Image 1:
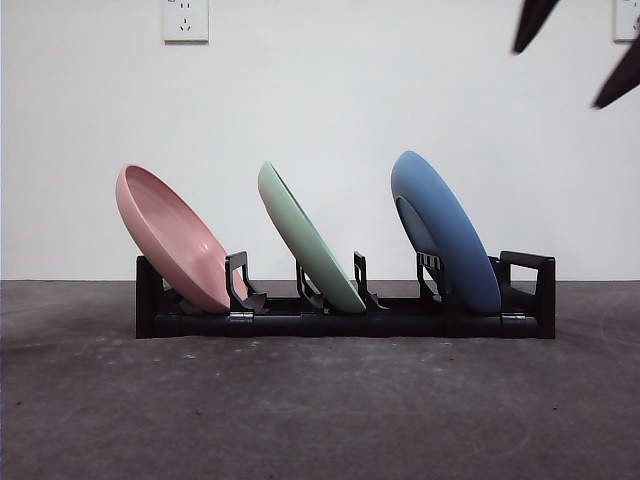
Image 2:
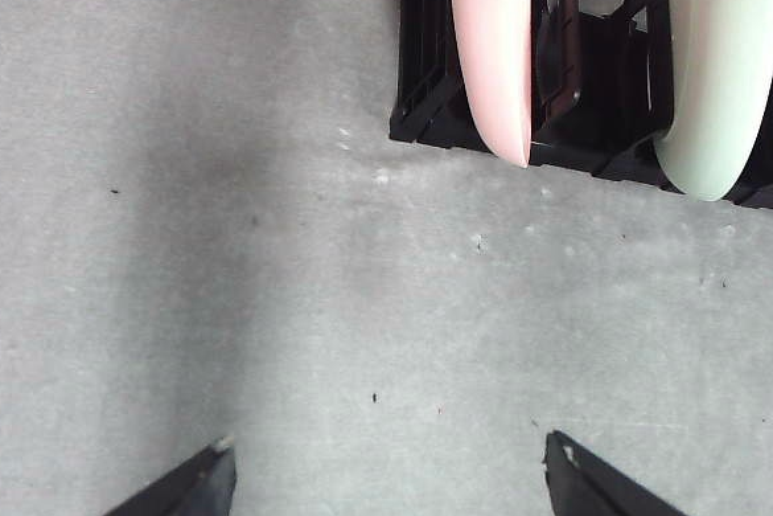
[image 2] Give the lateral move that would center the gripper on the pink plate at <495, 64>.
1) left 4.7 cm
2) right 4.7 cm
2
